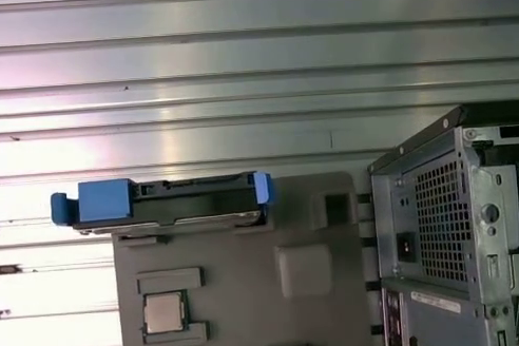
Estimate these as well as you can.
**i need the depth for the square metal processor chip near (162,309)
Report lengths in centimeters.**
35.7 cm

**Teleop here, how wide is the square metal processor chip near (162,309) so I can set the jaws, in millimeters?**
34 mm

